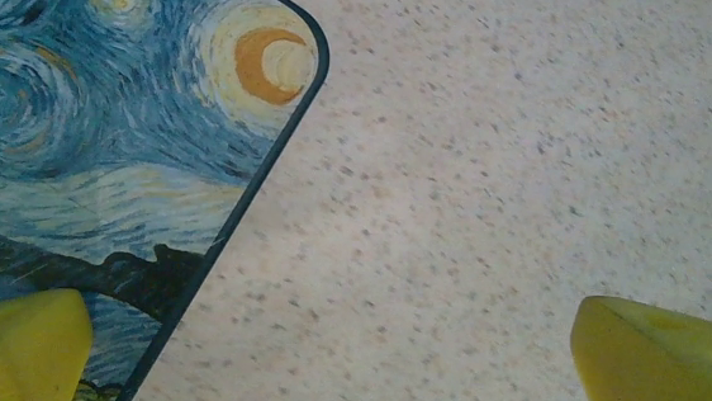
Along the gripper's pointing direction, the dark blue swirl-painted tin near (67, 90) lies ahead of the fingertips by 3.3 cm.
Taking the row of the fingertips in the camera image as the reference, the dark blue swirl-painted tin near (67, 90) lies above it.
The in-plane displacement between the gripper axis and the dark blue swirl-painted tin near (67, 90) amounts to 5.8 cm left and 3.3 cm up.
